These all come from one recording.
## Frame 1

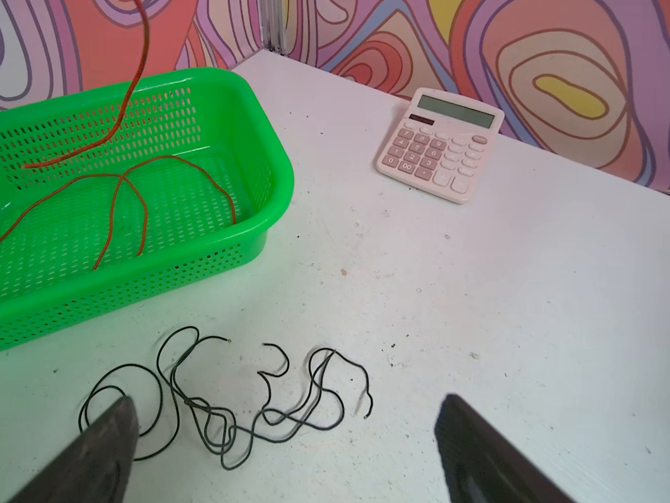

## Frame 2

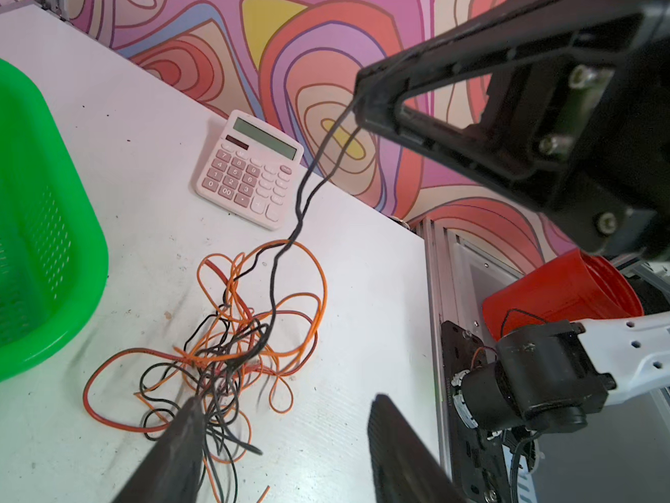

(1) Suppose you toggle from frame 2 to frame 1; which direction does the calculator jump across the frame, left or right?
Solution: right
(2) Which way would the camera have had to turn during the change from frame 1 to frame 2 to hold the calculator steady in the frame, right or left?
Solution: left
